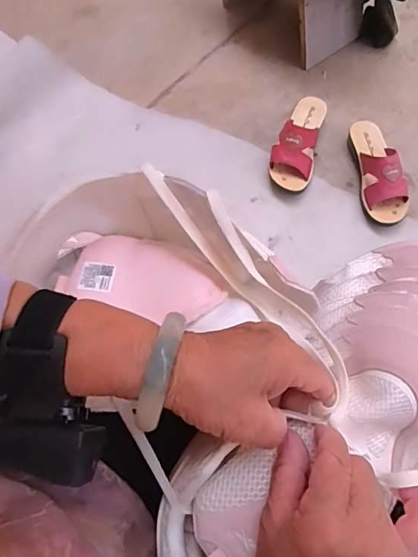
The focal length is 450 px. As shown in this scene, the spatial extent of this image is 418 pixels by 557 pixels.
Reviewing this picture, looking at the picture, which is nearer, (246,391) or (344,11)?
(246,391)

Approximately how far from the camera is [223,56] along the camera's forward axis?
3.302 ft

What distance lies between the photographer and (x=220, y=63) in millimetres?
994

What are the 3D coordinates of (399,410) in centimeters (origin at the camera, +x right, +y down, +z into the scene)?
(12.5, 8.6, 29.2)

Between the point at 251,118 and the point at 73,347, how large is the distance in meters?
0.793

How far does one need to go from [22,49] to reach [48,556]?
108.9 centimetres

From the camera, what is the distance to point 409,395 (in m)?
0.291

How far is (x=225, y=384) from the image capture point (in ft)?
0.795

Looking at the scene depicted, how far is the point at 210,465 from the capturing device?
273mm

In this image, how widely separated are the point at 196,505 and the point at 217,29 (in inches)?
41.49

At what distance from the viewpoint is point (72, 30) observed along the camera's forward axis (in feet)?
3.399

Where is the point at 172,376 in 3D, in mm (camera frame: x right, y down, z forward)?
(-19, 50, 236)

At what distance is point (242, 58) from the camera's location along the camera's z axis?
0.993m

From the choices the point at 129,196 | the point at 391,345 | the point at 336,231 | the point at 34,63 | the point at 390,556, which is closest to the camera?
the point at 390,556

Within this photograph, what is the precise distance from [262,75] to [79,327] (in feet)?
2.912

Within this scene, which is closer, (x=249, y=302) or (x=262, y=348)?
(x=262, y=348)

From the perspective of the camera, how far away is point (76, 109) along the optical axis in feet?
3.206

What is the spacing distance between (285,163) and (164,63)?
41.0 centimetres

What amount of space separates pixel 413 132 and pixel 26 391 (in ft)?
2.935

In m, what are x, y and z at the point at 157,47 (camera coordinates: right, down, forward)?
(-0.122, -0.548, 1.027)

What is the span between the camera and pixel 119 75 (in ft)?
3.293

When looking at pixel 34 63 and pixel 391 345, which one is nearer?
pixel 391 345

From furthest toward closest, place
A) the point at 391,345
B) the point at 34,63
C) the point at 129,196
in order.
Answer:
the point at 34,63, the point at 129,196, the point at 391,345
